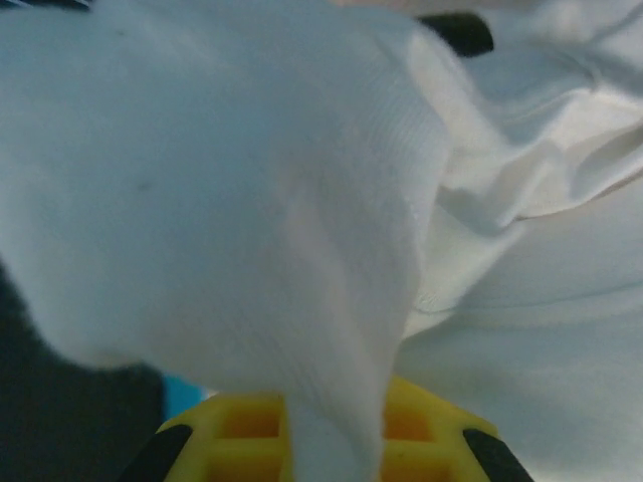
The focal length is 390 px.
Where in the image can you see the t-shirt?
(251, 201)

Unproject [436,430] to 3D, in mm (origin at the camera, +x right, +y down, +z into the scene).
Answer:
(19, 31, 63)

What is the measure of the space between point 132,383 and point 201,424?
29.4 centimetres

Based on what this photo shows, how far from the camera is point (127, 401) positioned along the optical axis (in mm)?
310

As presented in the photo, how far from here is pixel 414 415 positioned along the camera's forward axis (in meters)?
0.070

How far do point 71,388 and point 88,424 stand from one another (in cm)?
3.3

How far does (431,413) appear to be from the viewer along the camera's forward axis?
6.8cm

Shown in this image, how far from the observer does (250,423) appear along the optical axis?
2.84 inches

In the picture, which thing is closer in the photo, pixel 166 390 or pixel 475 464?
pixel 475 464

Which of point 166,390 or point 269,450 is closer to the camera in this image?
point 269,450

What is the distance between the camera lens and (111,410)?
30.0 cm

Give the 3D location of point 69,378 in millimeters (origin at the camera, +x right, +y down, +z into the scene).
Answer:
(-179, 98, 275)

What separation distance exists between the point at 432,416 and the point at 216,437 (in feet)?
0.118

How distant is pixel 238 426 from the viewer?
71 mm

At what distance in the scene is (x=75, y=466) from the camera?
280 mm

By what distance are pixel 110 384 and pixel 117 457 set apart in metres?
0.060

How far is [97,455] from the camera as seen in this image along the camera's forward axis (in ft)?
0.961
